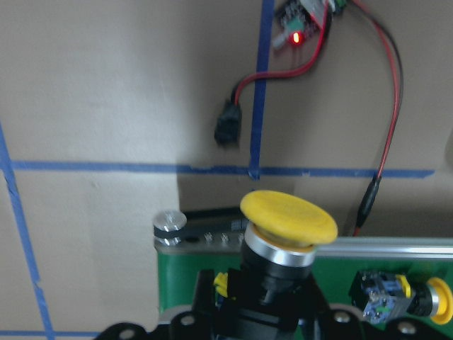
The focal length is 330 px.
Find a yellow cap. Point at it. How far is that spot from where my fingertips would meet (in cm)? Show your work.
Where the fingertips would meet: at (253, 289), depth ≈ 16.0 cm
Yellow cap: at (284, 215), depth ≈ 14.7 cm
Ahead = object depth - fingertip depth = 14.7 - 16.0 = -1.3 cm
Right of the fingertips ≈ 1.2 cm
Down from the fingertips ≈ -3.8 cm
Straight-line distance = sqrt(ahead^2 + right^2 + down^2) = sqrt((-1.3)^2 + 1.2^2 + (-3.8)^2) = 4.2 cm
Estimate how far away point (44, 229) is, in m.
0.323
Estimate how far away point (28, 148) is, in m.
0.290
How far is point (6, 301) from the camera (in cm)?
35.7
